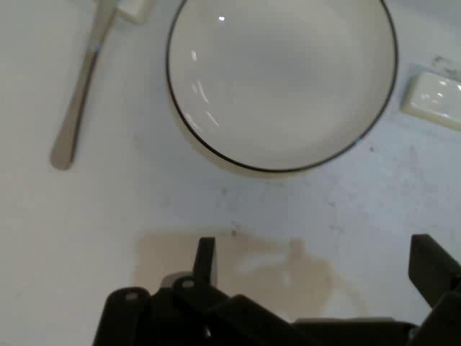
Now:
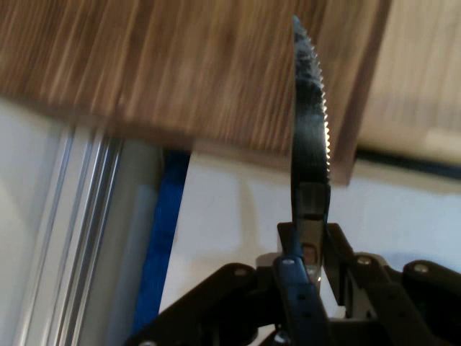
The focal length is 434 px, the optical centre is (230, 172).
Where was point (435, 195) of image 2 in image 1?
out of view
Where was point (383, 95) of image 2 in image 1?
out of view
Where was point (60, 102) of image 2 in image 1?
out of view
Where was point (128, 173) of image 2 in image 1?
out of view
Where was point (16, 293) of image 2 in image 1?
out of view
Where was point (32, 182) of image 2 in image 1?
out of view
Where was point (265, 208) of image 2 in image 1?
out of view
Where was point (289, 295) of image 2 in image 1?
on the gripper
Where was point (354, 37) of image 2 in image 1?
out of view
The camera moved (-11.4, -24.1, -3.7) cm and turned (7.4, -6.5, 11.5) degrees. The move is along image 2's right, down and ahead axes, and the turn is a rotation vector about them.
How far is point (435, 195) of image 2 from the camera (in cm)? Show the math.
Match in image 1: out of view, so can't triangulate
Estimated depth ≈ 44.0 cm
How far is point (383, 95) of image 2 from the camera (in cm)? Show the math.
Match in image 1: out of view, so can't triangulate
Estimated depth ≈ 38.5 cm
